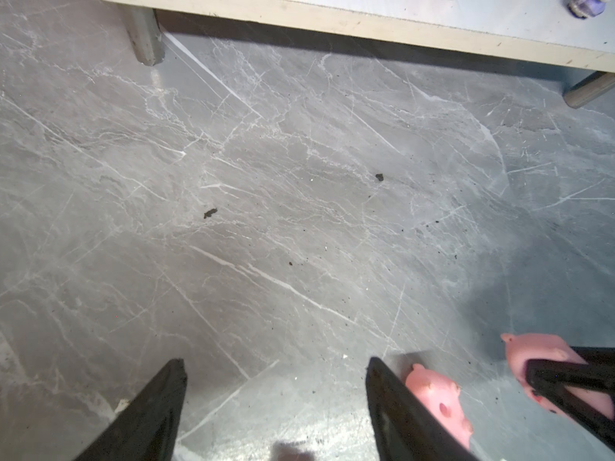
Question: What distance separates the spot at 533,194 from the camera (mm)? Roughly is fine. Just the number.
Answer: 279

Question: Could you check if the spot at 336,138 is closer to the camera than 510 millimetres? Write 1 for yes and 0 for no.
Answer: 1

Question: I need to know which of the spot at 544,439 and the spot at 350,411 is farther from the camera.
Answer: spot at 544,439

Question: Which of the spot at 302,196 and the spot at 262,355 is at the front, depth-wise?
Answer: spot at 262,355

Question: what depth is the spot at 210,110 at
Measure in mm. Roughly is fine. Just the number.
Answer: 197

